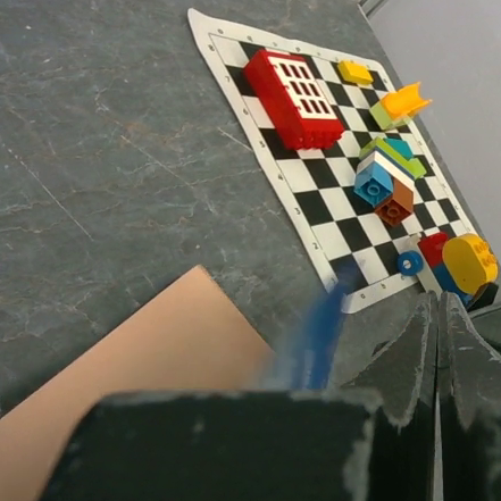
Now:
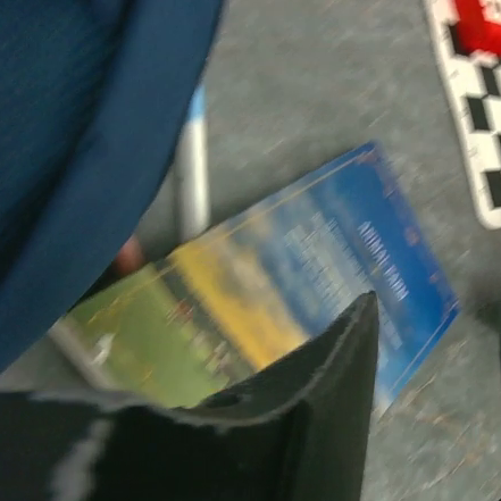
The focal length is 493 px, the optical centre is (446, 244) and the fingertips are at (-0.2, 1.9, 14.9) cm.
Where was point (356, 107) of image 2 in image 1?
[174, 236]
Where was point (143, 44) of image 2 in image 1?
out of view
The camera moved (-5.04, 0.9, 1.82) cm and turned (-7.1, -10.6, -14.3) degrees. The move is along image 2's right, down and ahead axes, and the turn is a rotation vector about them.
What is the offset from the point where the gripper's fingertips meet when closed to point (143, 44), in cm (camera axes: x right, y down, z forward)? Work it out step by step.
Same point in image 1: out of view, so can't triangulate
Depth by eye ≈ 16.7 cm
Right of the camera ≈ -10.4 cm
Down from the camera ≈ -6.9 cm
From the fingertips = (right, down, depth) − fingertips = (-10.4, -6.9, 16.7) − (-0.2, 1.9, 14.9) = (-10.2, -8.8, 1.8) cm
Between the fingers? no
